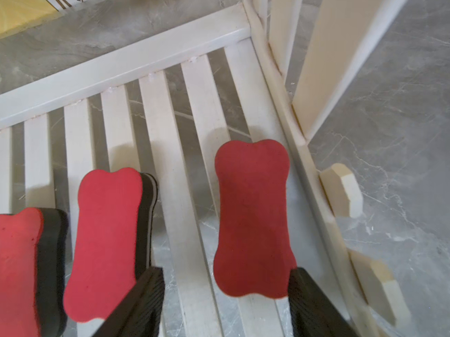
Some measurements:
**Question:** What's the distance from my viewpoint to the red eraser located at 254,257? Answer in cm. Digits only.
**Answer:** 11.1

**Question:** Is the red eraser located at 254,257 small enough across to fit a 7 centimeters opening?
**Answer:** yes

